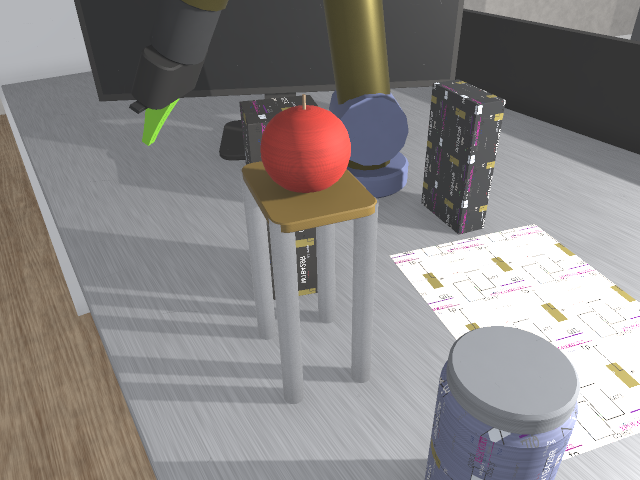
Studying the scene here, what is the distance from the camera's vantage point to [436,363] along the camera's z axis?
49.0cm

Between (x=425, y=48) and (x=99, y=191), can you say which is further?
(x=425, y=48)

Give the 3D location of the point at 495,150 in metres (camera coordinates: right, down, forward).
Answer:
(0.209, -0.107, 0.625)

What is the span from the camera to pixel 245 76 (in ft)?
2.908

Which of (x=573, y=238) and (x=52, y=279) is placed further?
(x=52, y=279)

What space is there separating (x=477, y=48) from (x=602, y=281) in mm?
667

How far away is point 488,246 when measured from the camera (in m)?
0.651

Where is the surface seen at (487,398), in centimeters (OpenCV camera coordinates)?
(8.9, 8.4, 27.8)

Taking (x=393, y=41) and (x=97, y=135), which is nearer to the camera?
(x=393, y=41)

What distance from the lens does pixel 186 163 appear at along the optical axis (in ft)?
2.876

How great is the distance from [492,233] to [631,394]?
0.267 meters

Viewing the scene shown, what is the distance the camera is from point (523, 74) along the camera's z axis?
1.011 m

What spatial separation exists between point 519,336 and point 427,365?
182 mm

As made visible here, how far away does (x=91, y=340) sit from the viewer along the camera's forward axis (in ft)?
5.202

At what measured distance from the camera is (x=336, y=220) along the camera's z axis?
1.203 feet

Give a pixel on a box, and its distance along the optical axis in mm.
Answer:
(461, 153), 629 mm

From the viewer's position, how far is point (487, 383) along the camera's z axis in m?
0.287

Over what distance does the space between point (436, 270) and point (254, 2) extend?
520mm
